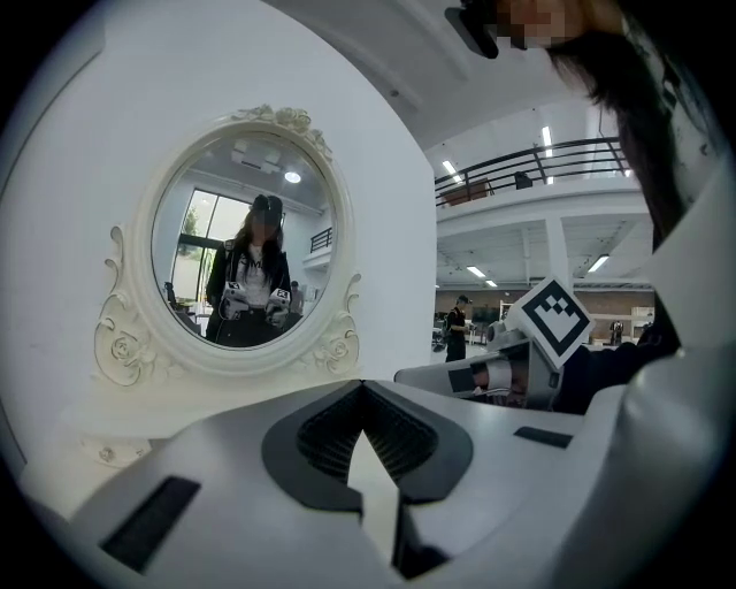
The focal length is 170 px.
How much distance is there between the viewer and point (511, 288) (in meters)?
4.381

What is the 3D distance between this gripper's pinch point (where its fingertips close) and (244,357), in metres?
0.344

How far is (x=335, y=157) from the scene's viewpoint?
442 millimetres

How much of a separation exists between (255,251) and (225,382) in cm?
30.4

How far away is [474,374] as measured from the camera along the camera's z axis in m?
0.124

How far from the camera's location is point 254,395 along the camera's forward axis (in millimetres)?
321

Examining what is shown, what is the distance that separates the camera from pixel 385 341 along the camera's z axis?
0.623m

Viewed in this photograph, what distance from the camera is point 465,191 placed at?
2.684 m

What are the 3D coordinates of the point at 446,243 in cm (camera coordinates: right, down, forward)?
(167.5, -104.3, 327.2)

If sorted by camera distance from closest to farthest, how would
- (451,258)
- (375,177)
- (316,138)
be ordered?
(316,138)
(375,177)
(451,258)

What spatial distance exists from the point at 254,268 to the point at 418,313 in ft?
2.227

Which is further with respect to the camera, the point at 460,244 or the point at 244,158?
the point at 460,244

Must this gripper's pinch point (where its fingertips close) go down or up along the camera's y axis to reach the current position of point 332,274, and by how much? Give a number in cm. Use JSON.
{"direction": "up", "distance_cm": 10.9}

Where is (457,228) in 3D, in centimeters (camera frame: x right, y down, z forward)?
(156.1, -111.7, 262.4)

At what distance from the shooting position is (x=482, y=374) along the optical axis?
0.122 m

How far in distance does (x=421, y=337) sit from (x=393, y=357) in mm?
233

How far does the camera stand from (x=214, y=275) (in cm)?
30.9

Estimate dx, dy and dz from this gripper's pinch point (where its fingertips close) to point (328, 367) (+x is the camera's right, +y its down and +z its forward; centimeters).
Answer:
(-11.0, 15.2, 34.4)

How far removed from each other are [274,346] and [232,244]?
257 mm

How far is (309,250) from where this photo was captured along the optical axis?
0.449 meters

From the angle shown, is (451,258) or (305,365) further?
(451,258)

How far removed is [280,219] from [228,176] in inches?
6.71

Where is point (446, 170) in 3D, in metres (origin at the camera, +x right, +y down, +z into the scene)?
(2.504, -3.782, 4.342)

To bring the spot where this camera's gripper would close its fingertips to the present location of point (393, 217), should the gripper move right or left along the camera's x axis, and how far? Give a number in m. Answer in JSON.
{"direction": "right", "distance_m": 0.107}

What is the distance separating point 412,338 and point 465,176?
3.470 metres

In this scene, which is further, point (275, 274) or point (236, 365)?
point (275, 274)

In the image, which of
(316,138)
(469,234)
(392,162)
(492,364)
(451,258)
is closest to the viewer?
(492,364)
